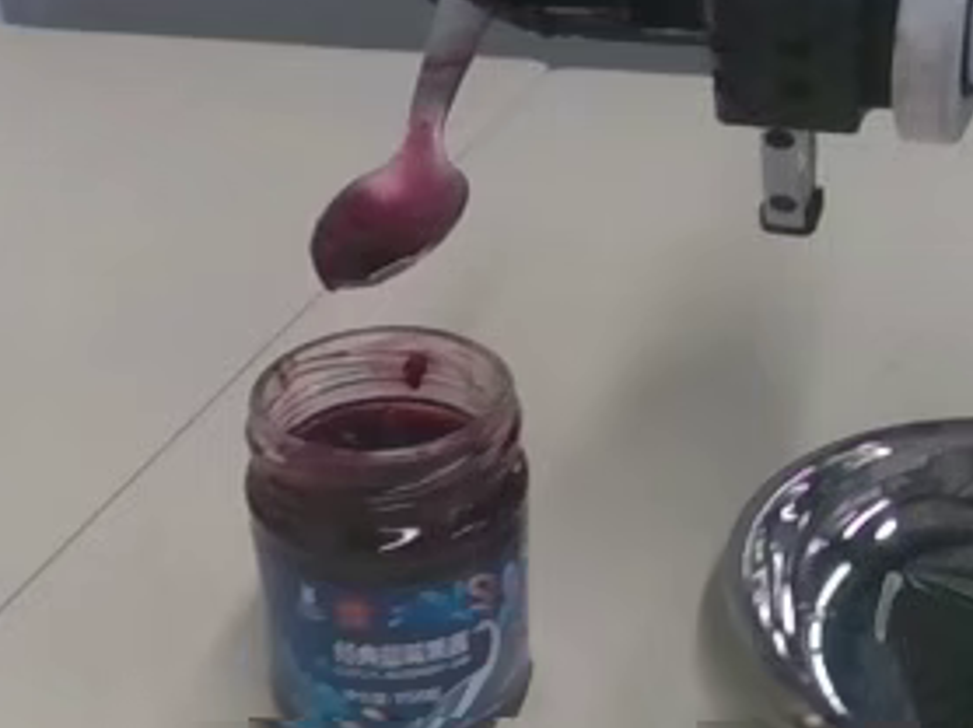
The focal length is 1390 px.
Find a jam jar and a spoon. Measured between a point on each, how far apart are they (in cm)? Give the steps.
Jam jar: pixel (386, 488), depth: about 24.7 cm
Spoon: pixel (400, 208), depth: about 29.9 cm
Difference in the image plane: about 6.2 cm
Depth difference = 29.9 - 24.7 = 5.2 cm
Distance = sqrt(difference in the image plane^2 + depth difference^2) = sqrt(6.2^2 + 5.2^2) = 8.1 cm
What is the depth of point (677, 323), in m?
0.428
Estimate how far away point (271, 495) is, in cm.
25.3
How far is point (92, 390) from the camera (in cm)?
42.9
